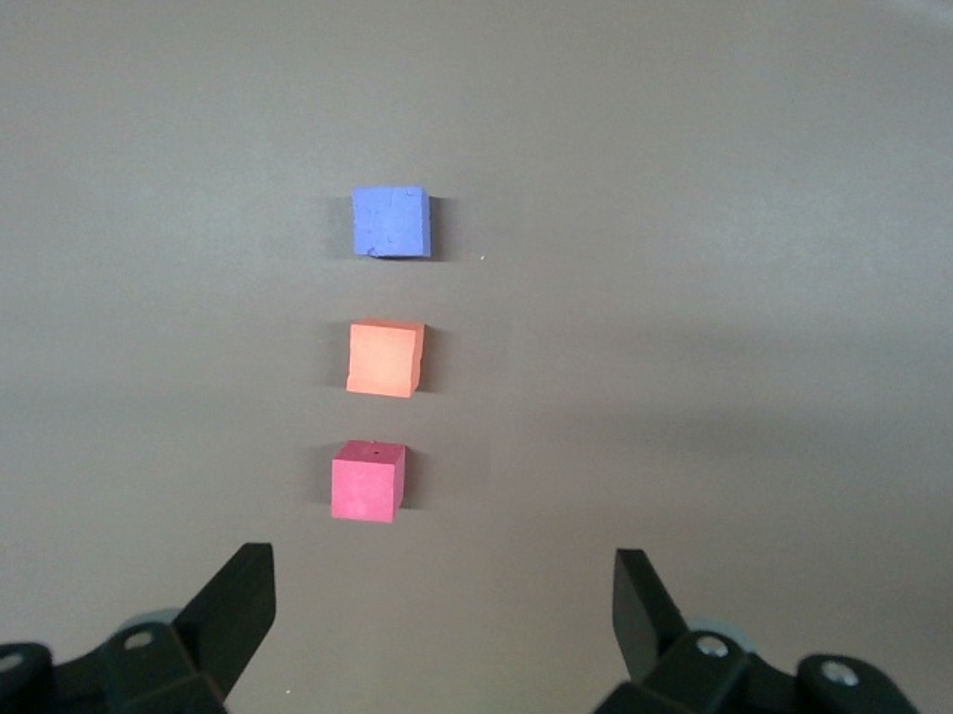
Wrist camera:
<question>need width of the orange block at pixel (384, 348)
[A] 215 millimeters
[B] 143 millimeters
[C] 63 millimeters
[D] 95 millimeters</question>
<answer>C</answer>
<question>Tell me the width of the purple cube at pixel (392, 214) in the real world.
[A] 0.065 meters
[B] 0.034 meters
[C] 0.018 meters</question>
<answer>A</answer>
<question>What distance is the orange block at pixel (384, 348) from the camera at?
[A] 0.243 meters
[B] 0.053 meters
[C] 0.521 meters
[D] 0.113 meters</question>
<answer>C</answer>
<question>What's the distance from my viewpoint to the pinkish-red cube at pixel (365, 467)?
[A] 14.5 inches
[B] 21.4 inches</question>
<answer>B</answer>
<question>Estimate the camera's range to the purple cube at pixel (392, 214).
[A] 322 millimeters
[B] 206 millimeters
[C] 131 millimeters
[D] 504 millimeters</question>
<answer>D</answer>
